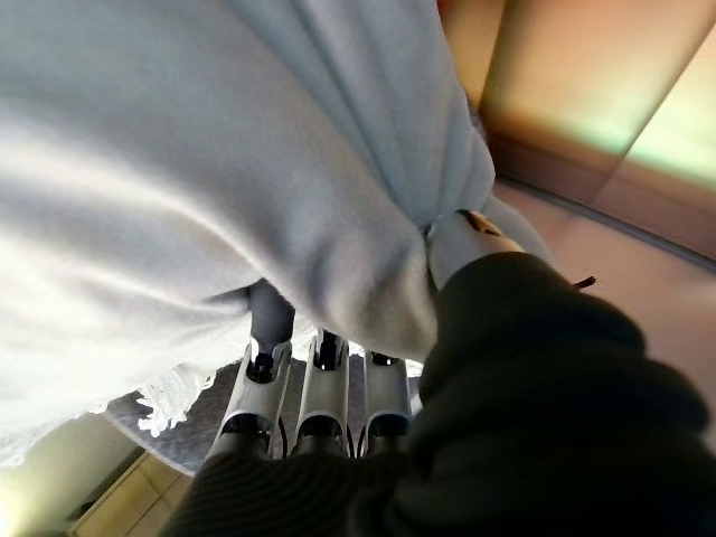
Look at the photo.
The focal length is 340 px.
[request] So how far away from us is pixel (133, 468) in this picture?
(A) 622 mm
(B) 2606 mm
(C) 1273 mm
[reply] (C)
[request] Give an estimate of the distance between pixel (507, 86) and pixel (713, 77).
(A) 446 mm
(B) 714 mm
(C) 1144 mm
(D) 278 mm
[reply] (A)
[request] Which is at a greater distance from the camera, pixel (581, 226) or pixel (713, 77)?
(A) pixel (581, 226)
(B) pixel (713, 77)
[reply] (A)
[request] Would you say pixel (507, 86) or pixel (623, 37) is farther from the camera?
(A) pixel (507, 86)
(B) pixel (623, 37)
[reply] (A)
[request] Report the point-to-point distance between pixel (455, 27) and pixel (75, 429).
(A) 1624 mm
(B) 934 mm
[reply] (A)
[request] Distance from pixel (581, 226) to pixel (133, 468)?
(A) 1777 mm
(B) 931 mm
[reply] (A)
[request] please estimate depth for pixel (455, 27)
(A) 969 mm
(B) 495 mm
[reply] (A)
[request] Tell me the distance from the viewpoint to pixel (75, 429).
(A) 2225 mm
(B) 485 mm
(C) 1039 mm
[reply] (C)
